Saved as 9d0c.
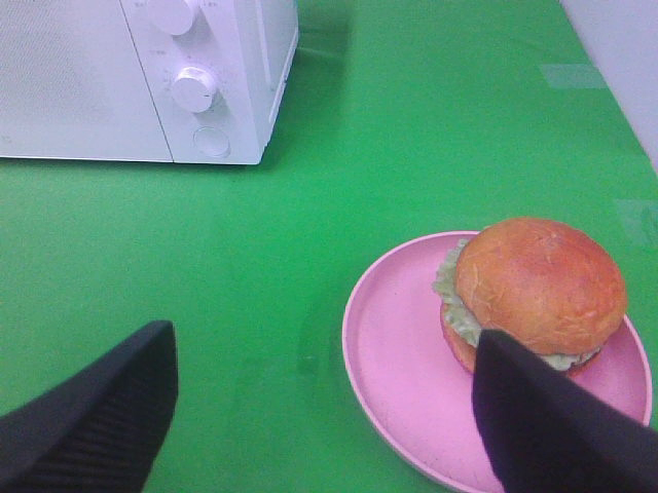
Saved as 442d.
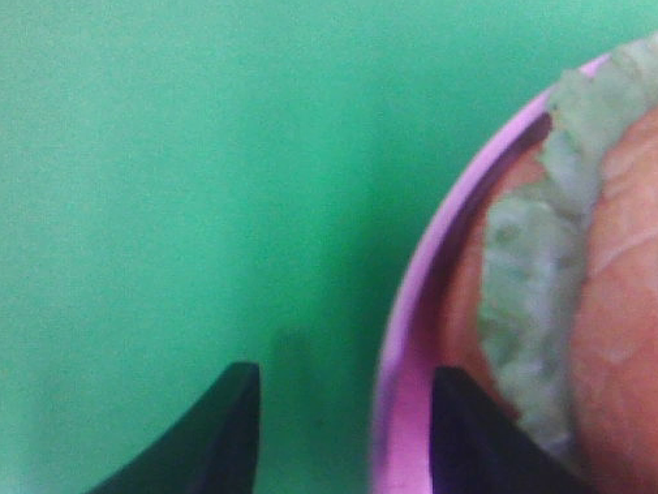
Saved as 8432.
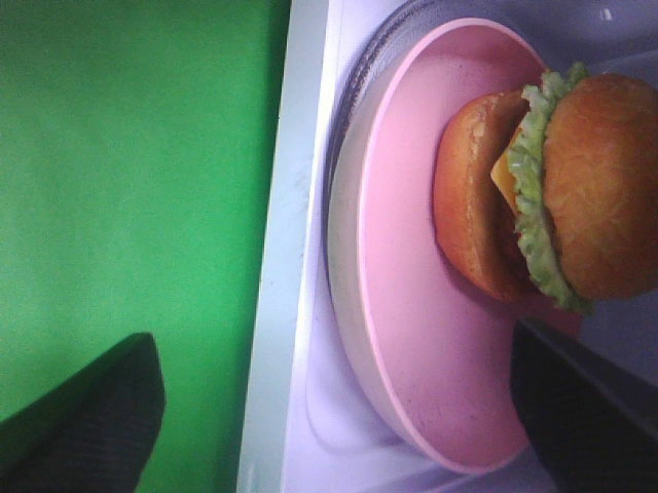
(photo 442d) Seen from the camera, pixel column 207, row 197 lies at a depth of 14 centimeters.
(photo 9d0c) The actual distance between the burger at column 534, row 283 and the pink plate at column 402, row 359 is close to 12 centimeters.
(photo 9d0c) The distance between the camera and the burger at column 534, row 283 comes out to 30 centimeters.
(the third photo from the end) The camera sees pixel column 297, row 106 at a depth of 61 centimeters.
